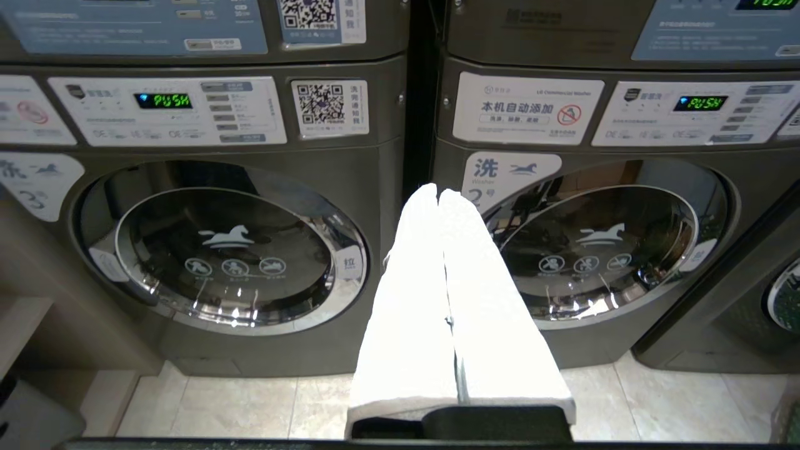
What is the 3D position of the white tag relative to the camera, given as x, y, z in mm with axes x right, y down, z forward?
Answer:
(155, -168, 563)
Estimate the camera-relative 3D coordinates of the washer. Units: mm. Axes: x right, y down, z forward.
Answer:
(-313, -55, 690)
Write the position of the horse logo relative to the camera as x, y, z, in mm, using the axes x right, y down, z forward.
Answer:
(398, 16, 806)
